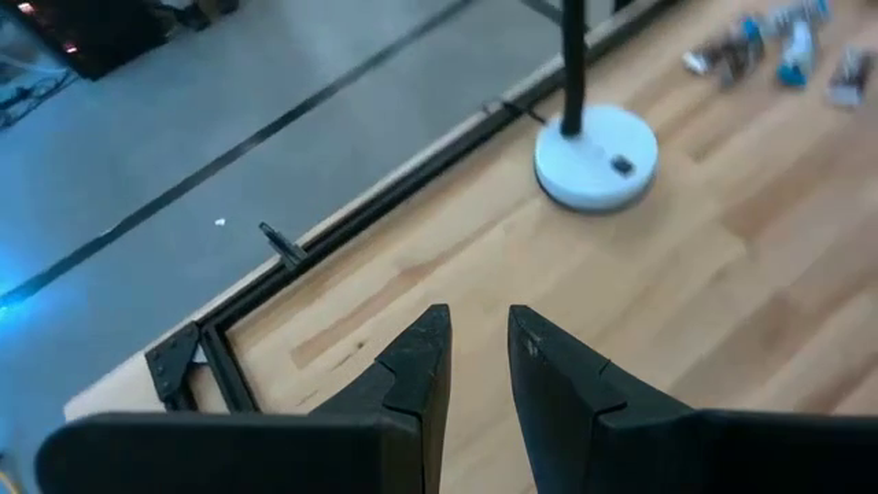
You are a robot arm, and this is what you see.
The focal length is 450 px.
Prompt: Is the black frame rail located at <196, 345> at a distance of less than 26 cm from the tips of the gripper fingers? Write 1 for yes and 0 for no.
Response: 0

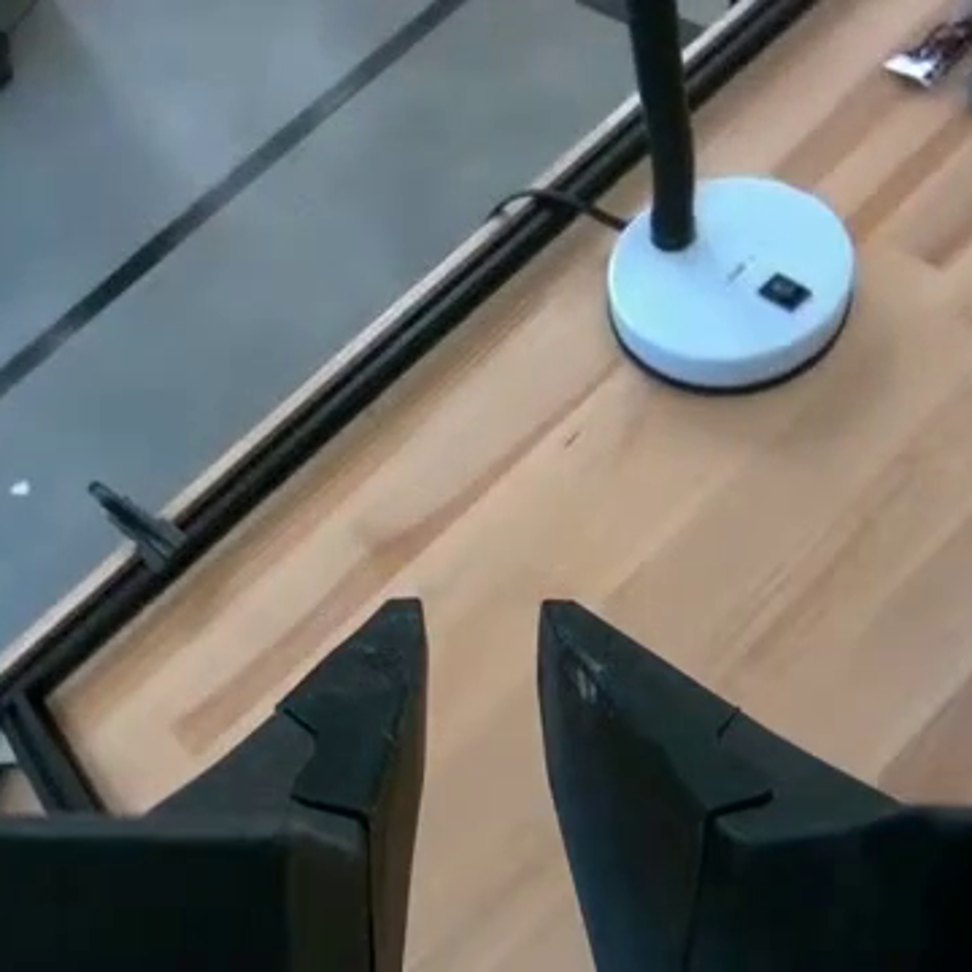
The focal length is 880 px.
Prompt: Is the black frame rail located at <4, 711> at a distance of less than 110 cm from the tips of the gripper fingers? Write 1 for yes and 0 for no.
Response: 1

